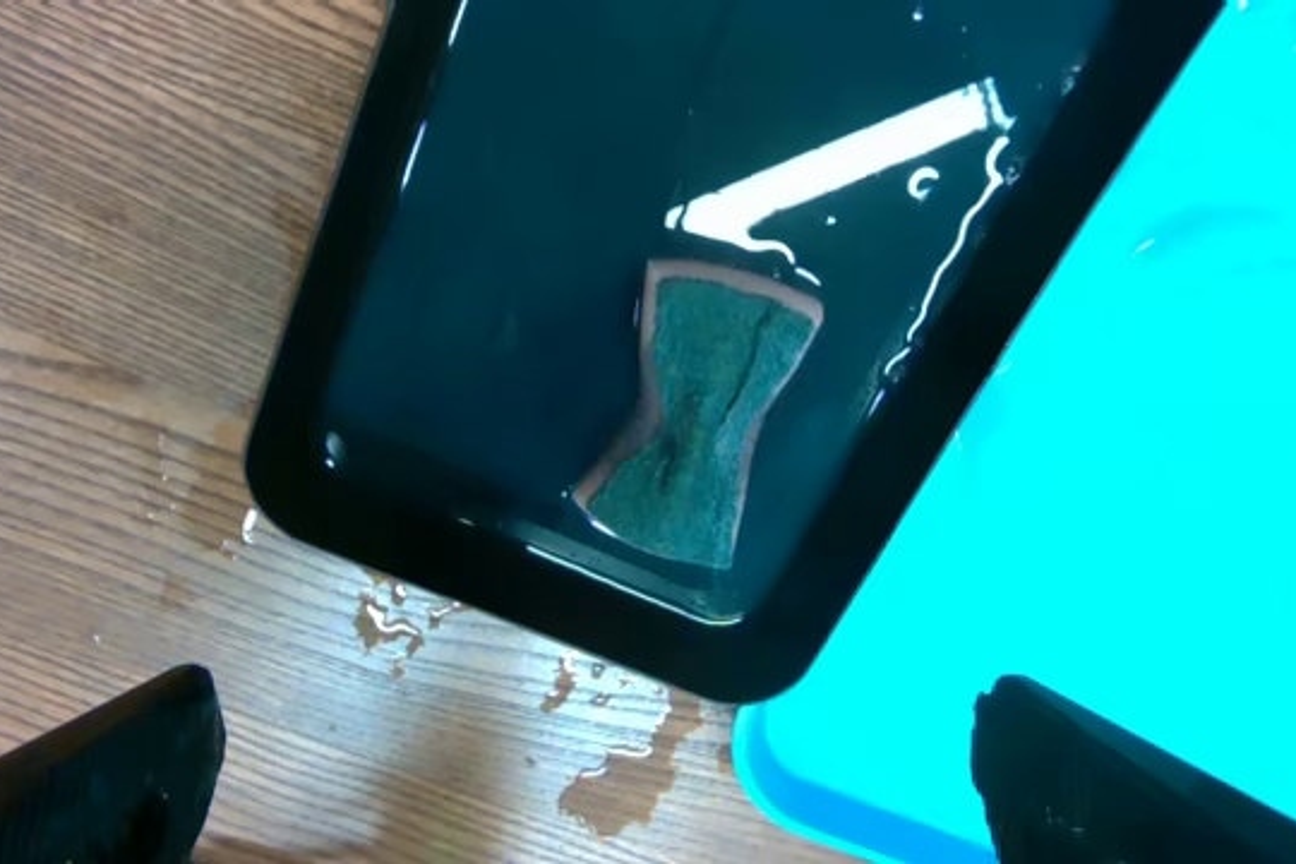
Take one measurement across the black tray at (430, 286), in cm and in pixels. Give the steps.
True span ≈ 19.0 cm
Edges: (355, 113), (995, 362)
Span in the image = √((995 − 355)² + (362 − 113)²) = 687 px
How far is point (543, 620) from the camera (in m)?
0.253
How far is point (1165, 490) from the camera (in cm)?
26.8
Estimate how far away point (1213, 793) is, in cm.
6.5
